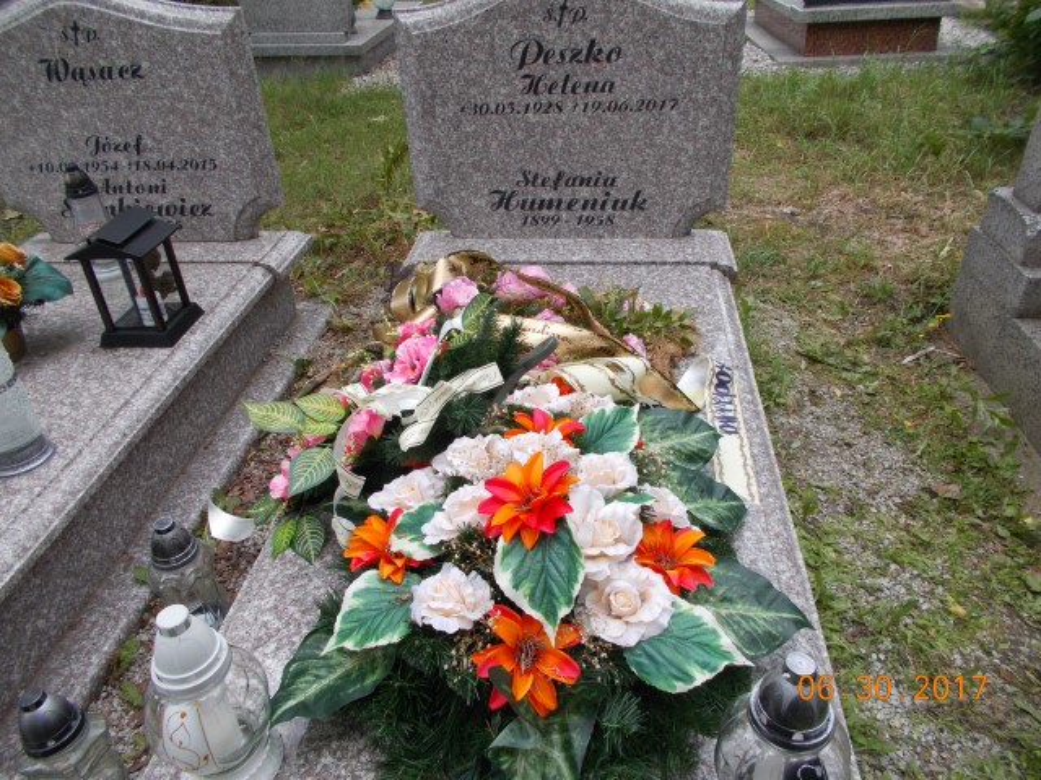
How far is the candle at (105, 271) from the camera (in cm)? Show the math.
Edge pixels: (72, 164), (119, 318)
Real span ~ 48.6 cm
Span in pixels = sqrt((119 - 72)**2 + (318 - 164)**2) = 161 px
Focal length ~ 780 px
Depth = focal length * real span / span in pixels = 780 * 48.6 / 161 = 235.5 cm
